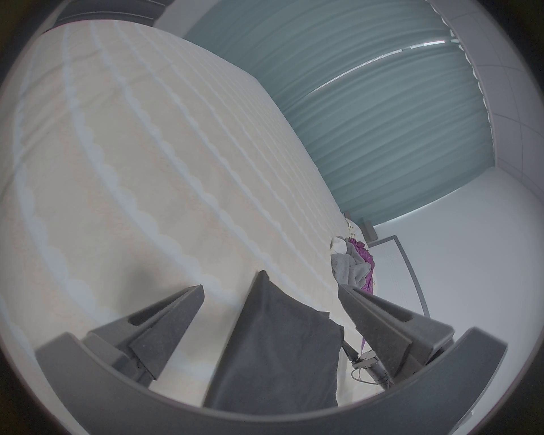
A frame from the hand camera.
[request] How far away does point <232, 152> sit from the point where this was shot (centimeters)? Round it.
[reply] The camera is 25 centimeters from point <232, 152>.
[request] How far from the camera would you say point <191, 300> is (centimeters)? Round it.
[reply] It's 8 centimeters away.
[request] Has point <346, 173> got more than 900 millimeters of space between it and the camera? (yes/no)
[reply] Yes.
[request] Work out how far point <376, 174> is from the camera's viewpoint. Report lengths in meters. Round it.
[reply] It's about 1.33 meters away.
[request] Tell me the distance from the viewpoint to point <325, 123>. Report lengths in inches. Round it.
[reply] The depth is 48 inches.
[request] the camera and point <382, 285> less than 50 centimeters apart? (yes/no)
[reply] No.
